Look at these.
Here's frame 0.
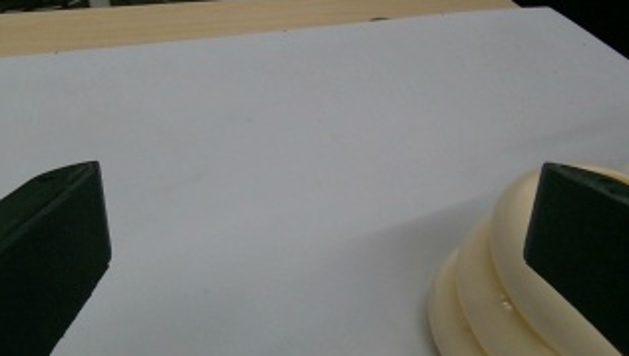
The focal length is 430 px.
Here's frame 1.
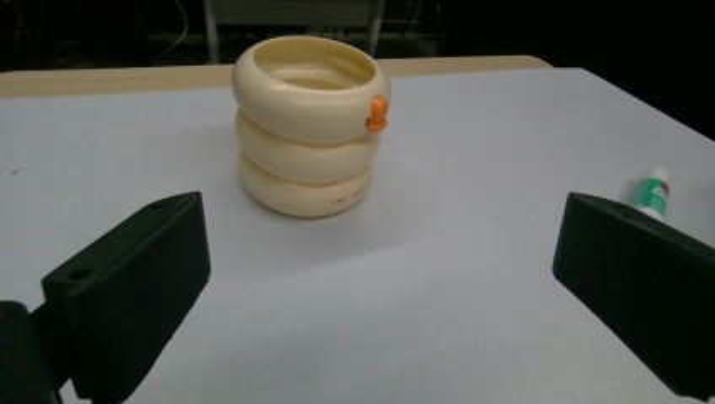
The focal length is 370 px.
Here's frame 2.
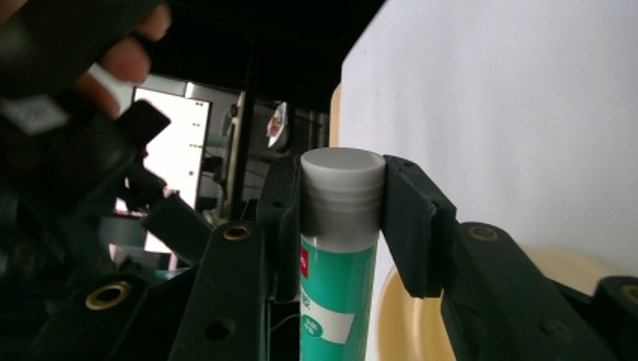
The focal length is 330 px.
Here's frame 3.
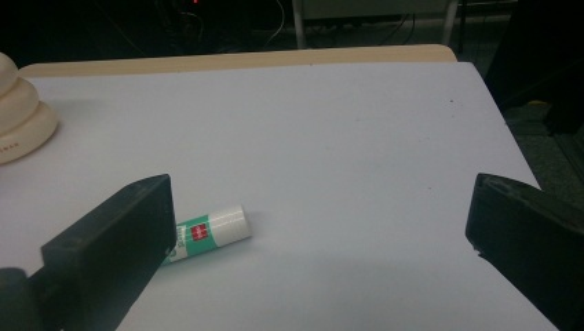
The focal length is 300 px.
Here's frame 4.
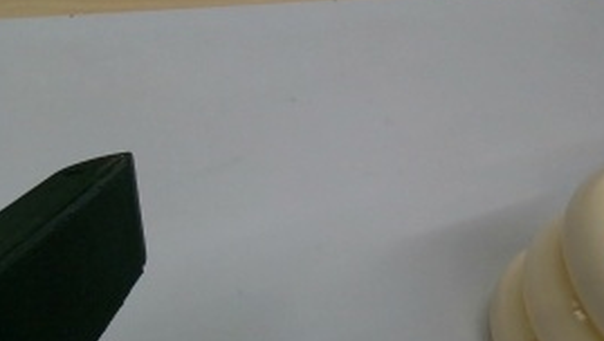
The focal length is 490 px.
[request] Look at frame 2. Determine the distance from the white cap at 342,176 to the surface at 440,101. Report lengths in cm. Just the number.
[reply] 25.4
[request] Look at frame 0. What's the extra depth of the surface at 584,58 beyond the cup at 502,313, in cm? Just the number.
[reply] 31.8
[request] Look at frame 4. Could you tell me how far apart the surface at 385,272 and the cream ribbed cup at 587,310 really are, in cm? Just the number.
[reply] 10.1
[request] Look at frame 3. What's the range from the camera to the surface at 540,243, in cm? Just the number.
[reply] 6.3
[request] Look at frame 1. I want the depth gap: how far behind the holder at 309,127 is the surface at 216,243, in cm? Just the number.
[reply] 3.2
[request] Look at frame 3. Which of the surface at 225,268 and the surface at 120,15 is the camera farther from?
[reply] surface at 120,15
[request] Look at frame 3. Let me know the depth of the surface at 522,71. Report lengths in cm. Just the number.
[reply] 103.9
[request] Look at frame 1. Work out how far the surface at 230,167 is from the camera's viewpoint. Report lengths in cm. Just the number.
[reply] 29.9
